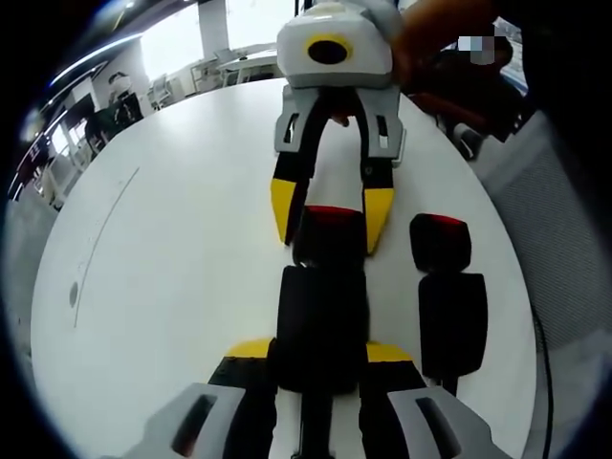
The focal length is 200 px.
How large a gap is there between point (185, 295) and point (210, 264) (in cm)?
3.6

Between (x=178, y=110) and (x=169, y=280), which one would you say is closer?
(x=169, y=280)

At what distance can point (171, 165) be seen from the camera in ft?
0.755

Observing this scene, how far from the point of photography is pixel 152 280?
0.468 feet

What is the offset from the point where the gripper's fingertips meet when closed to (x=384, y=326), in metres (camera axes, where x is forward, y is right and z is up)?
(0.014, 0.045, 0.000)

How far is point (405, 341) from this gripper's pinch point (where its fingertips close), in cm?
6.2

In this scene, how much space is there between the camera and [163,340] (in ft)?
0.383

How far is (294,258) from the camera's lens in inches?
5.47

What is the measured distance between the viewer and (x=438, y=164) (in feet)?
0.743

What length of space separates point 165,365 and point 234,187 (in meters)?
0.185

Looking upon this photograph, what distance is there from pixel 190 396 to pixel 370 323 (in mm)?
119

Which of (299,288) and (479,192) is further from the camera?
(479,192)

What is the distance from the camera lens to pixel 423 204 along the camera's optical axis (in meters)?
0.188

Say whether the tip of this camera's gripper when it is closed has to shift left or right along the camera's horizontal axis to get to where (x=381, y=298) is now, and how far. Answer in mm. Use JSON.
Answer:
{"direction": "right", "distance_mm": 44}

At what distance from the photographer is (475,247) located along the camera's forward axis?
16.2cm

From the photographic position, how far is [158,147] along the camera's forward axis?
271mm

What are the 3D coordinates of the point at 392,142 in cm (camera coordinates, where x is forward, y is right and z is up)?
(12.3, 5.4, 7.2)

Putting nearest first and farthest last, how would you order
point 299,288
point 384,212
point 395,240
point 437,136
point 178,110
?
point 299,288 → point 384,212 → point 395,240 → point 437,136 → point 178,110

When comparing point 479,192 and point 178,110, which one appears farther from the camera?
point 178,110

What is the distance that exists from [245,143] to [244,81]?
1.925 metres

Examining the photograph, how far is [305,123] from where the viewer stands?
13.6 centimetres

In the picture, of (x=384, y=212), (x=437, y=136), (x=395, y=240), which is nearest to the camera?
(x=384, y=212)

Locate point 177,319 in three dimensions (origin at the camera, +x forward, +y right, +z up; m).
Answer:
(0.127, -0.112, -0.062)

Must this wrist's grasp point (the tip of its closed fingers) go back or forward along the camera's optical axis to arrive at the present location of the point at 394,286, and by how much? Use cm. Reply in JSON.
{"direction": "forward", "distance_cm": 2.9}

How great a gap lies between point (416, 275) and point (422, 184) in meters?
0.117

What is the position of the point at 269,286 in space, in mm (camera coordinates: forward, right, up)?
(145, -35, -32)

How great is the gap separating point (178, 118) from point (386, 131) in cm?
51.7
